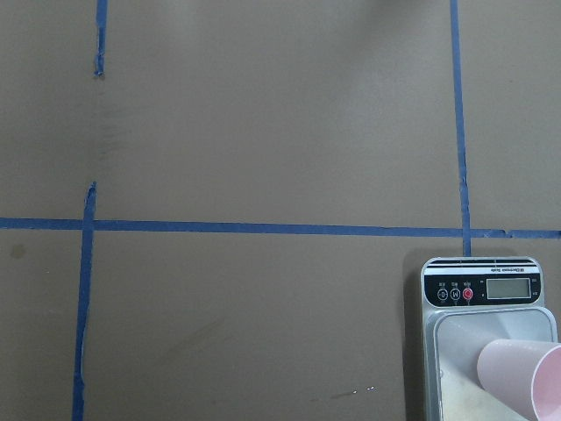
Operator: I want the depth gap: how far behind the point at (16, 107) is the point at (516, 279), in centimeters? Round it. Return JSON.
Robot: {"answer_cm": 6}
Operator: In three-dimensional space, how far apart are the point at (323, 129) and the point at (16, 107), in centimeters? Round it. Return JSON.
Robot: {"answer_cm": 30}
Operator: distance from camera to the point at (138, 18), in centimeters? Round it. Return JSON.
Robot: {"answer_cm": 42}
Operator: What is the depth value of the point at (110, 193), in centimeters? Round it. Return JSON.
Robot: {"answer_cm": 39}
